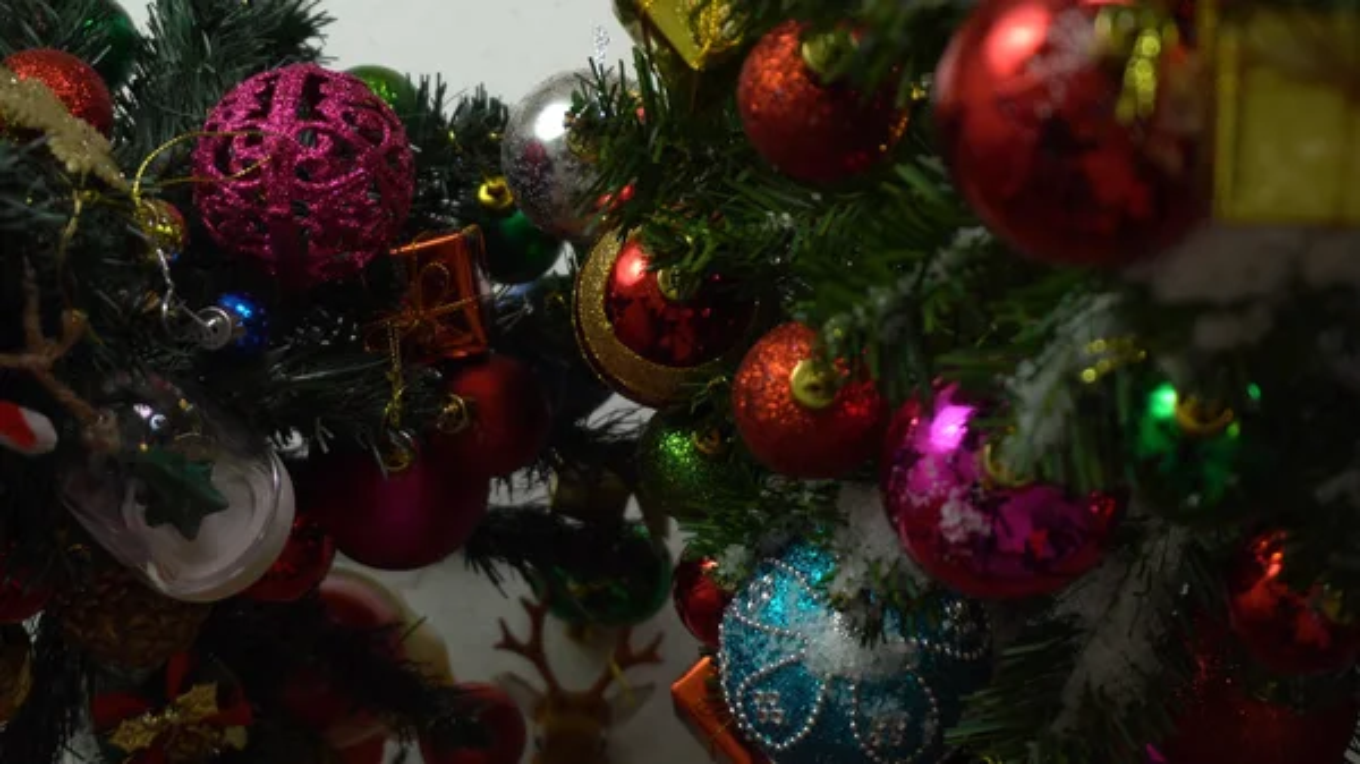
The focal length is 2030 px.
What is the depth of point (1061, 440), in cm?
49.5
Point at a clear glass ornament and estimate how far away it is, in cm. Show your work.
Location: (171, 472)
Edges: (100, 402), (266, 570)
Apparent span = sqrt((266 - 100)^2 + (570 - 402)^2) = 236 px
Physical span: about 7.1 cm
Depth = focal length * physical span / apparent span = 2030 * 7.1 / 236 = 61.1 cm
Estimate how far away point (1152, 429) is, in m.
0.501
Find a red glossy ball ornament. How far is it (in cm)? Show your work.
Location: (984, 508)
Edges: (887, 445), (1080, 574)
Apparent span = sqrt((1080 - 887)^2 + (574 - 445)^2) = 232 px
Physical span: about 6.0 cm
Depth = focal length * physical span / apparent span = 2030 * 6.0 / 232 = 52.5 cm
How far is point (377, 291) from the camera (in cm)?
71.3
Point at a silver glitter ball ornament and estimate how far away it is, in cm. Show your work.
Location: (549, 159)
Edges: (542, 82), (556, 236)
Apparent span = sqrt((556 - 542)^2 + (236 - 82)^2) = 155 px
Physical span: about 5.3 cm
Depth = focal length * physical span / apparent span = 2030 * 5.3 / 155 = 69.4 cm
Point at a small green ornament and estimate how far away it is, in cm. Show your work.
Location: (610, 583)
Edges: (549, 604), (672, 565)
Apparent span = sqrt((672 - 549)^2 + (604 - 565)^2) = 129 px
Physical span: about 5.5 cm
Depth = focal length * physical span / apparent span = 2030 * 5.5 / 129 = 86.6 cm
